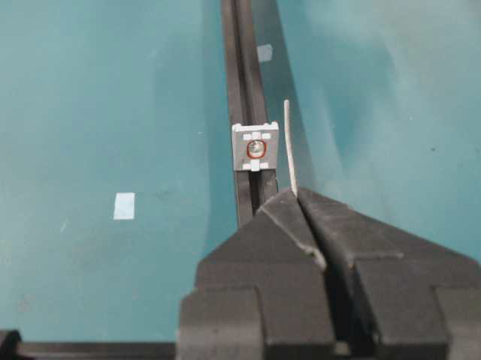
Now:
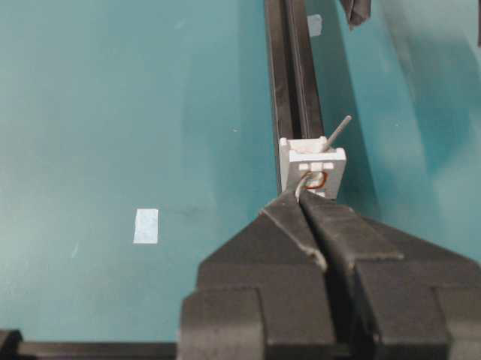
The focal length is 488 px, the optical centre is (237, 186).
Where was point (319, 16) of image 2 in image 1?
[269, 45]
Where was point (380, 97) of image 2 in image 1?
[320, 105]
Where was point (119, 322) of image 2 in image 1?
[102, 279]
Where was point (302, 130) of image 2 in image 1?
[251, 122]
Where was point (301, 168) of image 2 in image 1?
[245, 138]
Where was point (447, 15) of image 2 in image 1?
[375, 43]
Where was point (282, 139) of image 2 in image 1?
[234, 126]
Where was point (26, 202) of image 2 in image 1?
[22, 190]
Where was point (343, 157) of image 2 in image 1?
[276, 127]
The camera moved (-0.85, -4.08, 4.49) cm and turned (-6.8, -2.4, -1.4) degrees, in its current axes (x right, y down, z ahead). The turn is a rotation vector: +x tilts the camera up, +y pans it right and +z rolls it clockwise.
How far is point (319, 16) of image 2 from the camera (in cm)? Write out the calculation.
In image 1: (269, 45)
Lens distortion: small
Corrected for the turn = (269, 45) rotated by (6.8, 2.4, 1.4) degrees = (296, -20)
Parallax in y = -20 - 16 = -36 px
Pixels from centre = -20 - 186 = -206 px
Depth = (focal length × move down - pixels from centre × move ahead) / parallax = (488 × (-4.08) - (-206) × 4.49) / (-36) = (-1991.04 - (-924.94)) / (-36) = -1066.1 / (-36) = 29.6 cm
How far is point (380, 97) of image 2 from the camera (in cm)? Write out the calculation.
In image 1: (320, 105)
Lens distortion: small
Corrected for the turn = (320, 105) rotated by (6.8, 2.4, 1.4) degrees = (347, 45)
Parallax in y = 45 - 97 = -52 px
Pixels from centre = 45 - 186 = -141 px
Depth = (focal length × move down - pixels from centre × move ahead) / parallax = (488 × (-4.08) - (-141) × 4.49) / (-52) = (-1991.04 - (-633.09)) / (-52) = -1357.95 / (-52) = 26.1 cm
